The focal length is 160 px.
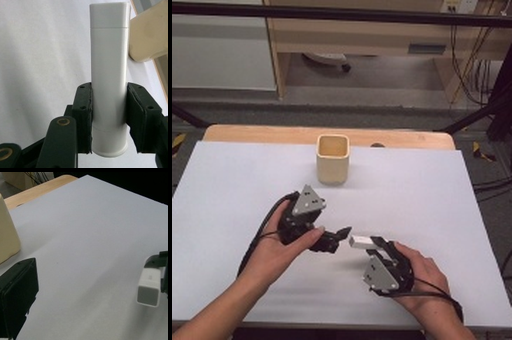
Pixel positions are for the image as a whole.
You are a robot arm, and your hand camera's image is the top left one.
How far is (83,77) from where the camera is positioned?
0.633ft

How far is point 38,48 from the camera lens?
159 mm

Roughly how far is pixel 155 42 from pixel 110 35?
22.8 cm

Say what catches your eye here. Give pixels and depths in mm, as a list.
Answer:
- tube (107, 71): 82 mm
- cream cup (161, 30): 261 mm

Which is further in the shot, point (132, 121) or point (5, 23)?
point (5, 23)

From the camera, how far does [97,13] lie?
7.5 cm

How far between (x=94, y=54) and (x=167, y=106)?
1.243ft

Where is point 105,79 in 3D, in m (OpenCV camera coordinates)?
(0.011, -0.002, 0.083)

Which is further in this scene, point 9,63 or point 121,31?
point 9,63

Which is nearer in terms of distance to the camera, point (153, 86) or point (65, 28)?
point (65, 28)

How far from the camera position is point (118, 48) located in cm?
7.8

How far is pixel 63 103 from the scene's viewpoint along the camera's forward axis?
0.159 meters

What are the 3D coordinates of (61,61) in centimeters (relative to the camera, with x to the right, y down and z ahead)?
(-2.3, -2.5, 17.6)

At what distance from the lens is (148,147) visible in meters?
0.073

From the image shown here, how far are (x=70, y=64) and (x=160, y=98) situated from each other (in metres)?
0.277

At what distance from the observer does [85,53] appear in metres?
0.211

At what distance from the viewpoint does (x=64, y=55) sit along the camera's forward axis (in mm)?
182
